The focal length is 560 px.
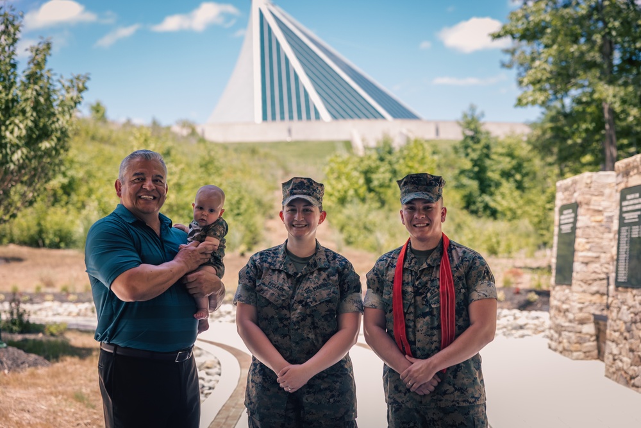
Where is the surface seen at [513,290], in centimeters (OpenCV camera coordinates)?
(426, 169, 1245)

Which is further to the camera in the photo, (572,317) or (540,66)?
(540,66)

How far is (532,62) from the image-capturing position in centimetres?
1431

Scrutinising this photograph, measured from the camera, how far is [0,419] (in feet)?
14.6

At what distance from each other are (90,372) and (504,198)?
23443 millimetres

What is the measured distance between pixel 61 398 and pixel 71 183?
741 inches

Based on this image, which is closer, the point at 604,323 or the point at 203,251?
the point at 203,251

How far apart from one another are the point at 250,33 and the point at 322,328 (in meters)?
70.4

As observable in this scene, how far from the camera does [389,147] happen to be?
29797 mm

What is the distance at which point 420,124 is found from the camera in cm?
4053

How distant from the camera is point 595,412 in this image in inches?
204

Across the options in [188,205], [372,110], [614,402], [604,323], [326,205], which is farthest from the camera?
[372,110]

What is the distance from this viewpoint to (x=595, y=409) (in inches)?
208

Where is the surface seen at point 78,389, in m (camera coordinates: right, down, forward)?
(-2.35, 1.71, 5.47)

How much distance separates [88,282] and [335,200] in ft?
41.7

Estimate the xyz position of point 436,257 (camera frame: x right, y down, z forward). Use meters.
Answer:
(0.55, 0.21, 2.68)

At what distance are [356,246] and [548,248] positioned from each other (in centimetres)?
688

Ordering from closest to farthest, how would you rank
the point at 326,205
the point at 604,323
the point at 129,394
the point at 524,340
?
the point at 129,394 < the point at 604,323 < the point at 524,340 < the point at 326,205

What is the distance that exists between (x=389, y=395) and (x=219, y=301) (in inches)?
36.4

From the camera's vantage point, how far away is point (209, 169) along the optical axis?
2411 cm

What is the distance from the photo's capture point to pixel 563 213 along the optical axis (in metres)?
7.80

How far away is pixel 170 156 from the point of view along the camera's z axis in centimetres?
2075

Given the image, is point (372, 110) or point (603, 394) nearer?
point (603, 394)
